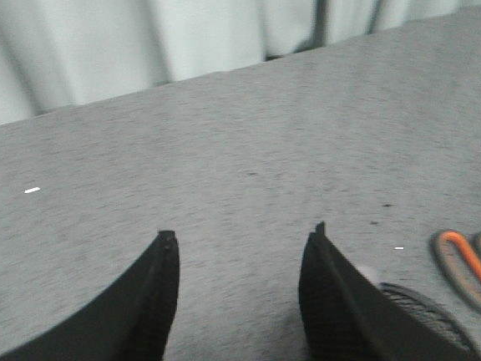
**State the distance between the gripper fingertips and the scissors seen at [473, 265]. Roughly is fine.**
Around 30 cm

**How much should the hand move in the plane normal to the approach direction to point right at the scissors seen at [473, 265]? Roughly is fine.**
19 cm right and 14 cm down

